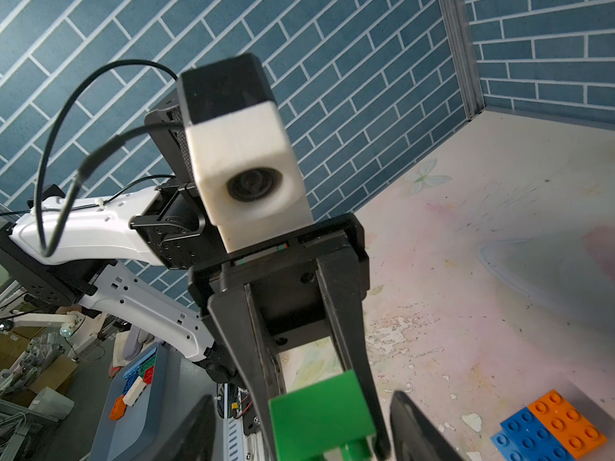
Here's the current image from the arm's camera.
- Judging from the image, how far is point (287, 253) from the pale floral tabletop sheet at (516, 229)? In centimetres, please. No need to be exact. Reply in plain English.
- Taking depth into account, point (287, 253) and the pale floral tabletop sheet at (516, 229) are 49 centimetres apart.
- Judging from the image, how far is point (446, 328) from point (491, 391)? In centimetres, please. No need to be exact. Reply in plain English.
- Taking depth into account, point (446, 328) and point (491, 391) are 9 centimetres apart.
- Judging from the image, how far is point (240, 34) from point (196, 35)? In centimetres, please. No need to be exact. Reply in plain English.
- Taking depth into account, point (240, 34) and point (196, 35) are 8 centimetres apart.
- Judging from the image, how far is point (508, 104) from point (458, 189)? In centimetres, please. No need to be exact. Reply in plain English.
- Taking depth into account, point (508, 104) and point (458, 189) are 29 centimetres apart.
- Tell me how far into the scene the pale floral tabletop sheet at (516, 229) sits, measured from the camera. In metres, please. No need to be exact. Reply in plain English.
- The pale floral tabletop sheet at (516, 229) has a depth from the camera of 0.48 metres.
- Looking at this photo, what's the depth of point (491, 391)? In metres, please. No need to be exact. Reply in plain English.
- Point (491, 391) lies at roughly 0.35 metres from the camera.
